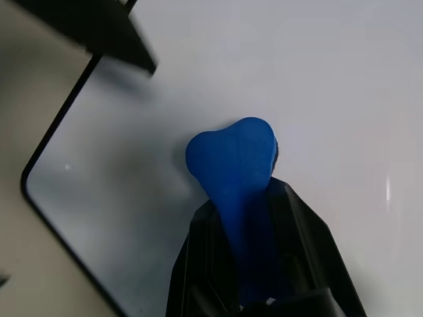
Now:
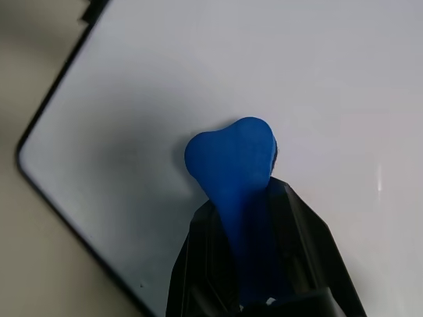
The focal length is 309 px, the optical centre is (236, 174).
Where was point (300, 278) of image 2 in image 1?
on the gripper
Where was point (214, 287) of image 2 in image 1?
on the gripper
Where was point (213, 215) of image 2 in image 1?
on the gripper
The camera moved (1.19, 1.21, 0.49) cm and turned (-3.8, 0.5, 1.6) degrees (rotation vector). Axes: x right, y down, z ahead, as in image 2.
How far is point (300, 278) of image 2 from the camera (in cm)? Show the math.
In image 1: it moves with the camera, so can't triangulate
Estimated depth: about 7.8 cm
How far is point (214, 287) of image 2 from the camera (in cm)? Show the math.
In image 1: it moves with the camera, so can't triangulate
Estimated depth: about 8.8 cm
